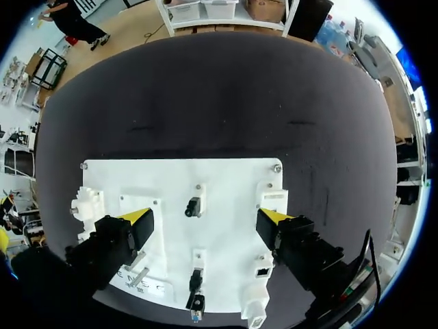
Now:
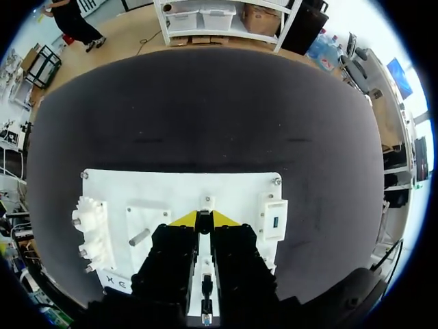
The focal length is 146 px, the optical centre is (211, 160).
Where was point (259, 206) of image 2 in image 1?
[256, 197]
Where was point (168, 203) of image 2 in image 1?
[159, 191]
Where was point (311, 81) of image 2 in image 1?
[315, 63]
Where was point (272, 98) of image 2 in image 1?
[272, 79]
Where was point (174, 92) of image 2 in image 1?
[168, 79]
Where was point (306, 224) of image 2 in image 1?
[310, 218]
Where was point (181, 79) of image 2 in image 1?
[175, 65]
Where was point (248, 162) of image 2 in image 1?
[244, 147]
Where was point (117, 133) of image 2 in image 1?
[113, 123]
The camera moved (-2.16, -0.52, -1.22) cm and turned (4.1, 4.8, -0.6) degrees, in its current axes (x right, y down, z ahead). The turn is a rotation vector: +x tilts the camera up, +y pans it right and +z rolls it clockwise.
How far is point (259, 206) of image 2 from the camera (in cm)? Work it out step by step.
In image 1: (256, 197)
Lens distortion: too large to triangulate
Depth by eye ≈ 16.2 cm
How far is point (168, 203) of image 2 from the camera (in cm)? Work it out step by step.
In image 1: (159, 191)
Lens distortion: small
Corrected for the turn = (159, 191) rotated by (-4.1, -4.8, 0.6) degrees = (143, 203)
Parallax in x = 143 - 168 = -25 px
Pixels from centre = 143 - 211 = -68 px
Depth = (focal length · move right - pixels from centre · move ahead) / parallax = (146 · (-2.16) - (-68) · (-1.22)) / (-25) = (-315.36 - 82.96) / (-25) = -398.32 / (-25) = 15.9 cm
